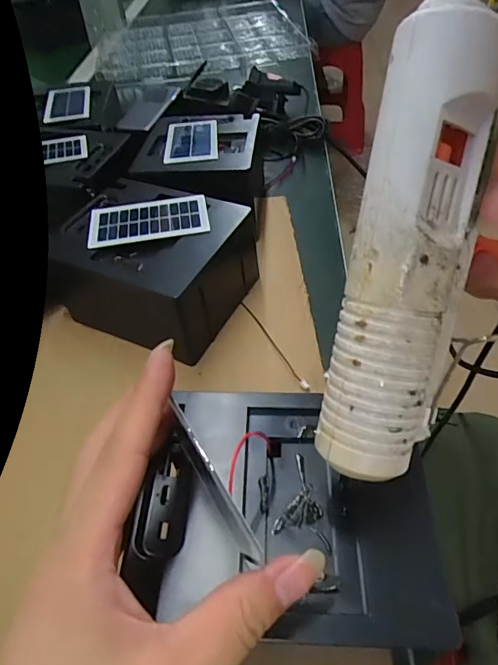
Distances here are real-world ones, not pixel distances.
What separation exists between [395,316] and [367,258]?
0.077ft

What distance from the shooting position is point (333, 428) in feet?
0.590

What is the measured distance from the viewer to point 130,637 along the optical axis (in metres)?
0.141

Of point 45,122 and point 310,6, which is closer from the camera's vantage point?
point 45,122

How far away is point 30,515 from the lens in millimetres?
296

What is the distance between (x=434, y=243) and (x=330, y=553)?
0.462 ft

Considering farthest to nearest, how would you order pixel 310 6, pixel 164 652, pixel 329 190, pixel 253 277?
pixel 310 6
pixel 329 190
pixel 253 277
pixel 164 652

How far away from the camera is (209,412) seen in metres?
0.244

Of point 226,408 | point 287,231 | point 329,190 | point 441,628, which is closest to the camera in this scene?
point 441,628

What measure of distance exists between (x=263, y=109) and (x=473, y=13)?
1.711 feet

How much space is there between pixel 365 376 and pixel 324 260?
304 mm

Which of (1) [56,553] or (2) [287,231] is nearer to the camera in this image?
(1) [56,553]

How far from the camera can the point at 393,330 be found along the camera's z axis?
6.45 inches

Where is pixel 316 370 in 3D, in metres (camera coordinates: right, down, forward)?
(0.052, 0.029, 0.349)

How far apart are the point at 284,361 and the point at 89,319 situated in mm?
174

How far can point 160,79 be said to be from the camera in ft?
2.567

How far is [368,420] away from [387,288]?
50mm

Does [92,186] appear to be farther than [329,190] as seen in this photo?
No

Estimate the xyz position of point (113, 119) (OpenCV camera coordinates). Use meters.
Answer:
(-0.172, -0.269, 0.573)

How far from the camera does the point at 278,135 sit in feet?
1.914

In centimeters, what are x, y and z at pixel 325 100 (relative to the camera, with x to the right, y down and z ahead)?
(35.4, -107.6, 210.0)

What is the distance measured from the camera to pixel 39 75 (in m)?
0.969

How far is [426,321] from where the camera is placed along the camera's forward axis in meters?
0.164
